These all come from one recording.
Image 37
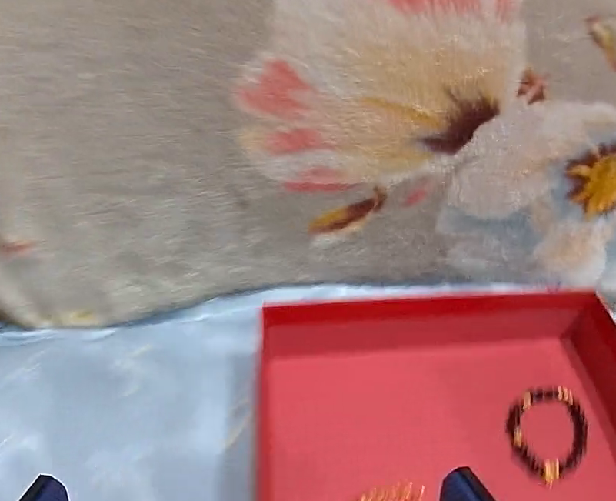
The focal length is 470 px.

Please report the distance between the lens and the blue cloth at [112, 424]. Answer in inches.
The distance between the camera and the blue cloth at [112, 424] comes out to 10.7 in.

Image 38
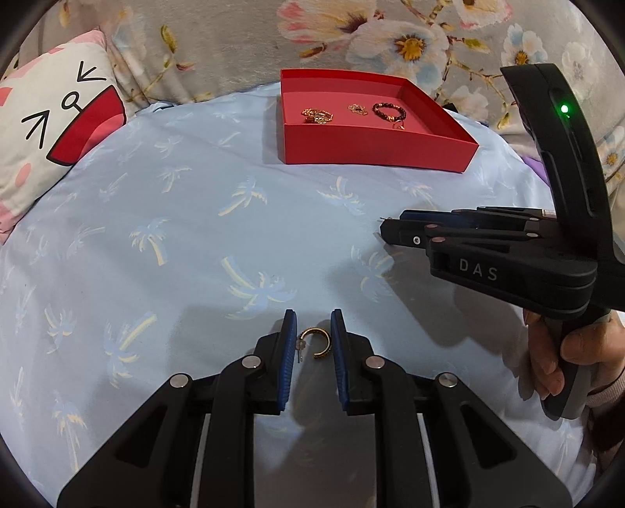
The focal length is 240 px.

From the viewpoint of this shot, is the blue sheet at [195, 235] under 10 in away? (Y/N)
Y

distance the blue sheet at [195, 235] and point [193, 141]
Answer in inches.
Going straight from the blue sheet at [195, 235] to point [193, 141] covers 7.0 in.

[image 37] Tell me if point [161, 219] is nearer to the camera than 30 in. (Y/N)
Y

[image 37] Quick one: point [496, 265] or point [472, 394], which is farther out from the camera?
Between point [472, 394] and point [496, 265], the object deeper in the scene is point [496, 265].

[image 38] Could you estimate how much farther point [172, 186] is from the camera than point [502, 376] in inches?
The depth of point [172, 186] exceeds that of point [502, 376] by 3.8 in.

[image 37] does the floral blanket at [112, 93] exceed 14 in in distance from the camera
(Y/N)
N

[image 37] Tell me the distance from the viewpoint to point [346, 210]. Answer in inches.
Measured from the camera, point [346, 210] is 13.1 in away.

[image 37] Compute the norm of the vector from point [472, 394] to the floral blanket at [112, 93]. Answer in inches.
distance from point [472, 394] to the floral blanket at [112, 93] is roughly 11.8 in

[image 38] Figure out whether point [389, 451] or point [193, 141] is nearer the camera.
Of point [193, 141] and point [389, 451], nearest the camera position is point [389, 451].

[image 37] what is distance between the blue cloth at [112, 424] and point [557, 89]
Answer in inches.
The blue cloth at [112, 424] and point [557, 89] are 14.3 in apart.

